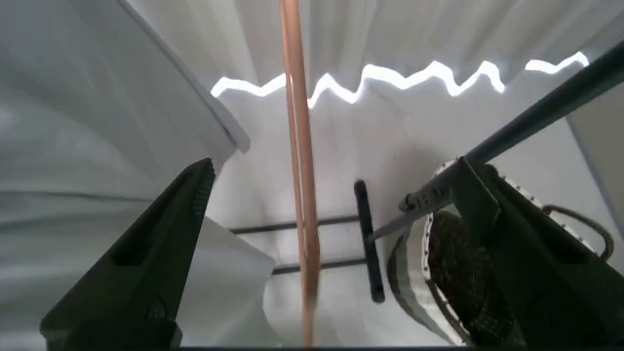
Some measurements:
What is the depth value of pixel (365, 162) (millimetres)? Format: JSON
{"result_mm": 1186}
Estimate depth: pixel (583, 198). (Unit: millimetres) Format: JSON
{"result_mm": 1161}
Tell me the distance between the camera and pixel (281, 97). (Unit: millimetres) Format: JSON
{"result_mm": 1244}
